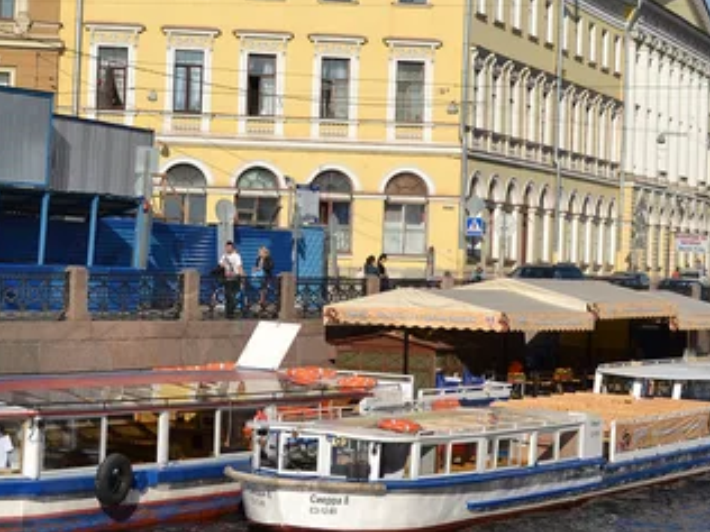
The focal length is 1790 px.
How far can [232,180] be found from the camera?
160ft

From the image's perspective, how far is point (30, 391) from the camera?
2240 cm

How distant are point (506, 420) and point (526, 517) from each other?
139 cm

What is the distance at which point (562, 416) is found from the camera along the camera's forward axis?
87.6 ft

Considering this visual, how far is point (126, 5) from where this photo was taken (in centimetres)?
4812

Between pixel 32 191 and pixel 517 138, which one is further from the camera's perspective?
pixel 517 138

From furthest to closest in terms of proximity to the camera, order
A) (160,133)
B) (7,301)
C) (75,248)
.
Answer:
(160,133) > (75,248) > (7,301)

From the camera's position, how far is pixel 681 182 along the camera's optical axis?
244 ft

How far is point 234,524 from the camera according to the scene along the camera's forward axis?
24.0 m

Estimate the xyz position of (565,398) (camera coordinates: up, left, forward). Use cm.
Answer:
(-225, -356, 3059)

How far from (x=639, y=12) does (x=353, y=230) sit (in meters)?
21.9

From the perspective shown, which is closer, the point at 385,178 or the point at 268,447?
the point at 268,447

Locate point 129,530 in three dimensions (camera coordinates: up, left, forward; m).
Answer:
(-3.37, 2.87, 22.78)

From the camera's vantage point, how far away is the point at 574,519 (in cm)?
2587

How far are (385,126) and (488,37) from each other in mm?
4722

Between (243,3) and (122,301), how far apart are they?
67.4ft

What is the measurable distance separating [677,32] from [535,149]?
19063mm

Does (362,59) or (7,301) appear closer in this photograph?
(7,301)

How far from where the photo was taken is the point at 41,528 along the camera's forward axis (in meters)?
21.6

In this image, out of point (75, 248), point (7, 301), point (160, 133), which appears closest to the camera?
point (7, 301)

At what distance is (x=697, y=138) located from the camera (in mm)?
76533

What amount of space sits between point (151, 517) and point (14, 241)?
33.7ft

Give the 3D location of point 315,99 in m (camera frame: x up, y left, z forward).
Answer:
(4.58, 1.08, 49.16)
